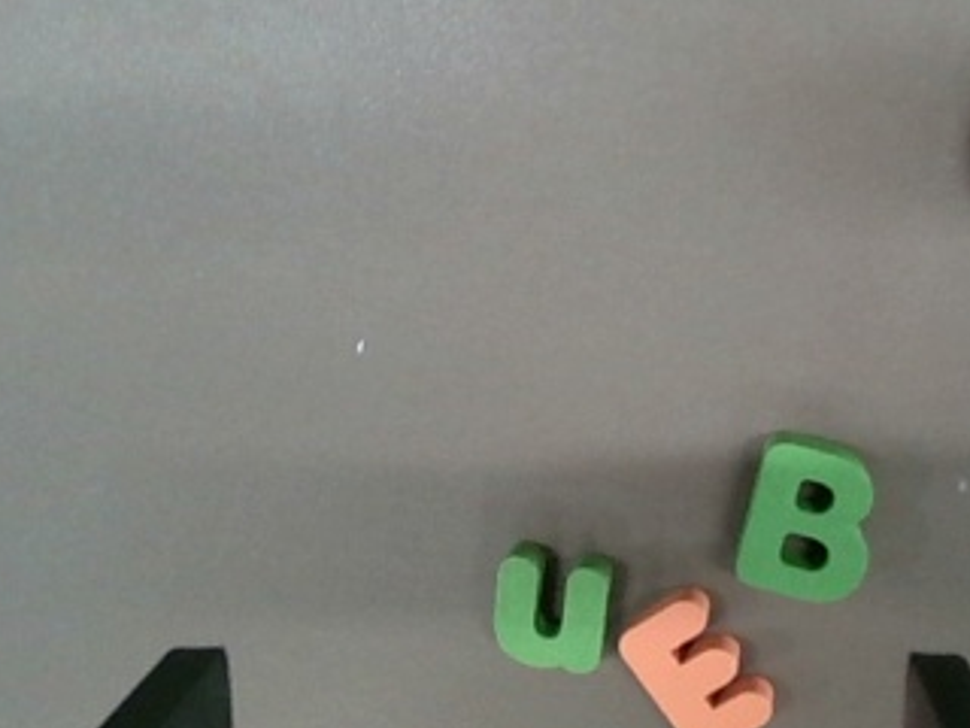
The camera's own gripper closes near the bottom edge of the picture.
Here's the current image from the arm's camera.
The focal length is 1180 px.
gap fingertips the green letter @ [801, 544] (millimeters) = 87
